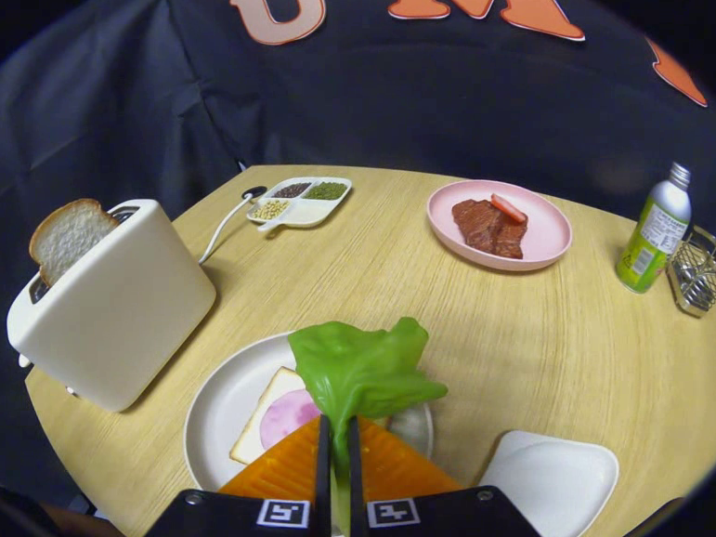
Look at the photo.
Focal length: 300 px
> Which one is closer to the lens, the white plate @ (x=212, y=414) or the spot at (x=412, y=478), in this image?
spot at (x=412, y=478)
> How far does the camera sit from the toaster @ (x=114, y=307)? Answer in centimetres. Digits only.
21
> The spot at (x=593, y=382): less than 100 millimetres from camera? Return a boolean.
False
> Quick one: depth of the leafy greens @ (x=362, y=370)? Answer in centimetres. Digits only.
15
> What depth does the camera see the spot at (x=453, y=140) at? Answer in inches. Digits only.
22
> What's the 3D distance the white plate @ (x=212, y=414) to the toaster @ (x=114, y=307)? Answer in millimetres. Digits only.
143
